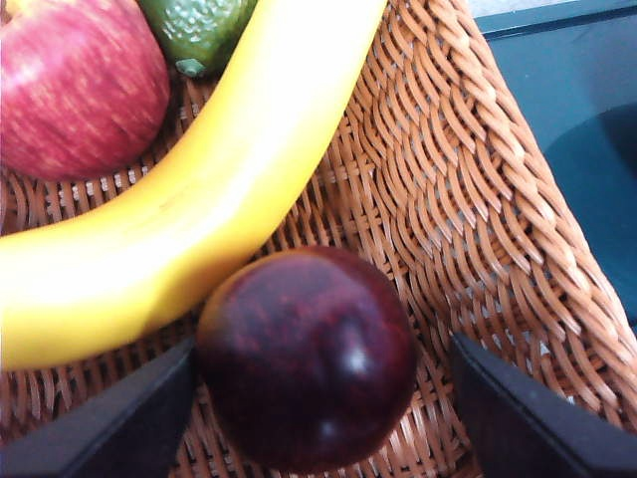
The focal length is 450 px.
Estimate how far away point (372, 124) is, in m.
0.183
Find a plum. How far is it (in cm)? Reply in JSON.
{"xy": [307, 359], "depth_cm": 9.8}
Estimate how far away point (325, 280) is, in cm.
10.8
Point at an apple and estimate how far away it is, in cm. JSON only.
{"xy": [81, 84], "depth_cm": 12.5}
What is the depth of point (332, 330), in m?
0.101
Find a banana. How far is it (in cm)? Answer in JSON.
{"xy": [190, 190], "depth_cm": 13.2}
